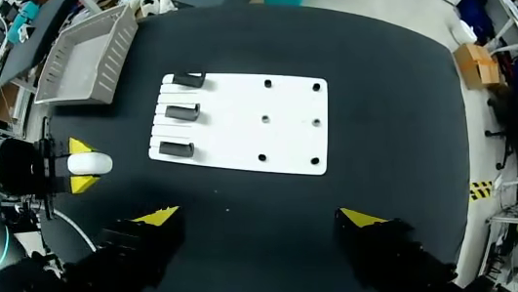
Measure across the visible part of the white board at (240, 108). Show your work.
True size ~ 15.7 cm
Edges: (237, 168), (243, 74)
Apparent size = sqrt((243 - 237)**2 + (168 - 74)**2) = 94 px
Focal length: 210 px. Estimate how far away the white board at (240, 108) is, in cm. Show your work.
Depth = focal length * true size / apparent size = 210 * 15.7 / 94 = 35.1 cm
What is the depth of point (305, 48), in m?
0.35
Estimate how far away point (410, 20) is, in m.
1.22
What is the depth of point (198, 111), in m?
0.30
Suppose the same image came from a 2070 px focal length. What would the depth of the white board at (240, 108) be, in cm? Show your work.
Depth = focal length * true size / apparent size = 2070 * 15.7 / 94 = 345.7 cm
